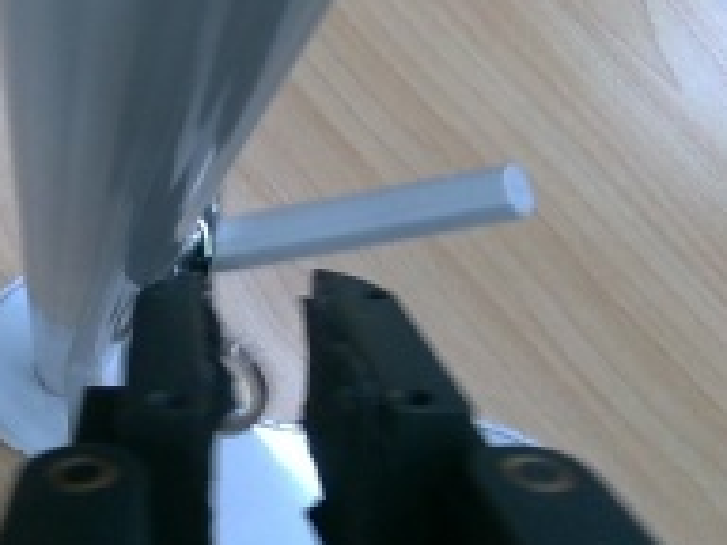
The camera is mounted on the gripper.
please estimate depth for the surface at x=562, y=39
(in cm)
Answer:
32.6 cm
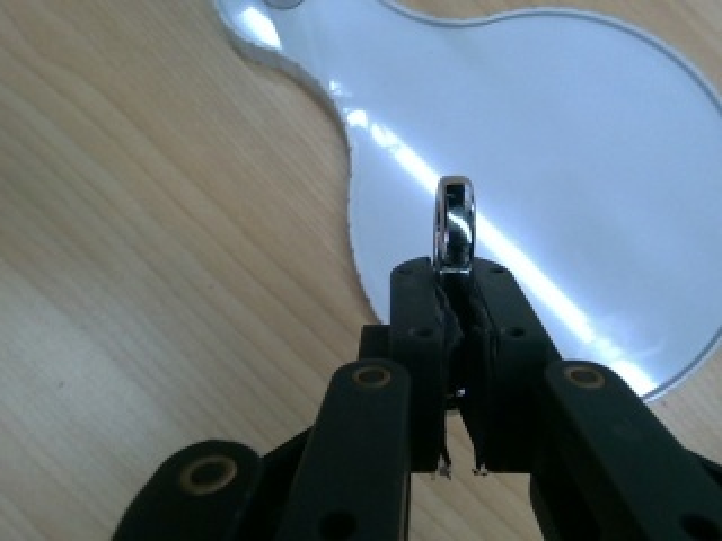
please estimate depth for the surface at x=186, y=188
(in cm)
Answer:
21.1 cm
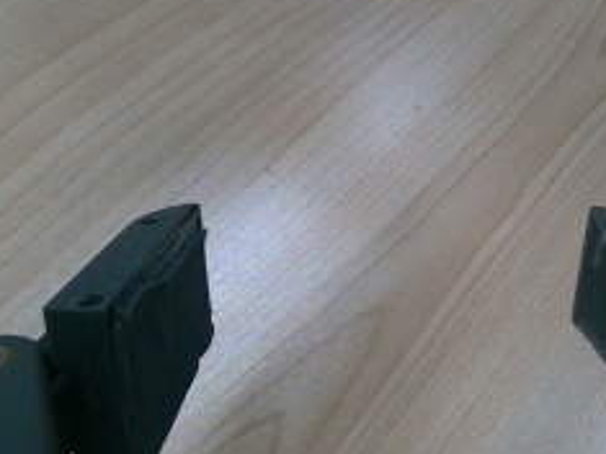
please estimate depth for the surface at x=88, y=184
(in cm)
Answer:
16.8 cm
